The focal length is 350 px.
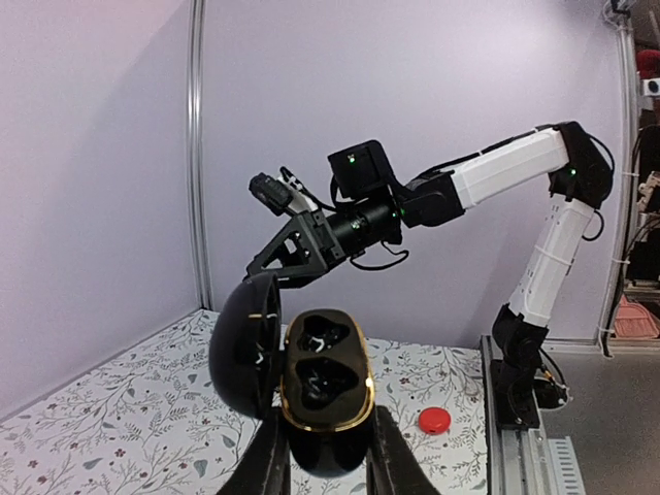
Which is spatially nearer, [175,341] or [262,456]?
[262,456]

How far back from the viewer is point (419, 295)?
0.75 meters

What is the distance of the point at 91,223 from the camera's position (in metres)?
0.59

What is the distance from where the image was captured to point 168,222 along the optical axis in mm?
814

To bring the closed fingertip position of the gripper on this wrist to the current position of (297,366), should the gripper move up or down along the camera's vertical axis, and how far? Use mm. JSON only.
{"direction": "up", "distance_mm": 19}

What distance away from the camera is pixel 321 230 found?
1.214 ft

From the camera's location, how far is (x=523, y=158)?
399 millimetres

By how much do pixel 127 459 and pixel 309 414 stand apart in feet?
1.54

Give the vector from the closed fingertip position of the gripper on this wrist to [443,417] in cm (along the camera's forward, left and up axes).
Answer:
(35.9, -17.1, -20.3)

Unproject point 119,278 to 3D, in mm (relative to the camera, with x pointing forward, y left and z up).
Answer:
(670, 451, -78)

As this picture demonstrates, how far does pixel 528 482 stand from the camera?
31.8 centimetres

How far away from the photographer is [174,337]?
0.73m

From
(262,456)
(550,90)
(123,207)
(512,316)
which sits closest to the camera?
(262,456)

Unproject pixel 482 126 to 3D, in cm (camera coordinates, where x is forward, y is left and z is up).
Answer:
(63.4, -31.2, 23.4)

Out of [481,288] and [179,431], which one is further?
[481,288]

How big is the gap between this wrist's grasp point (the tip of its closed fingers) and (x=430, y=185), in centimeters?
35.8

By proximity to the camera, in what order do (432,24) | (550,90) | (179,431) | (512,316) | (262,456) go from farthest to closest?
(432,24) > (550,90) > (512,316) > (179,431) > (262,456)

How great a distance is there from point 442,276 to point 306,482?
50.6 cm

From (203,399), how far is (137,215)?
1.432 feet

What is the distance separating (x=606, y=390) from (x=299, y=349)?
0.67 m

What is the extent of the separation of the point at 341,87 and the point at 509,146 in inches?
16.87

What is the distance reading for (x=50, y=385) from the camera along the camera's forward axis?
48.0cm

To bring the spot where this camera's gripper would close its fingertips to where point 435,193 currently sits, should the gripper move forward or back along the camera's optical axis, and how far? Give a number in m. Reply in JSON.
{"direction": "forward", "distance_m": 0.306}

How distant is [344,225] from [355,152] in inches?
3.45

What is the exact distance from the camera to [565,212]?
418mm

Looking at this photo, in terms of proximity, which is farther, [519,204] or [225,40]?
[225,40]

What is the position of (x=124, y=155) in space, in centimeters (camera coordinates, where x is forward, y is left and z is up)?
(65.7, 43.7, 18.9)
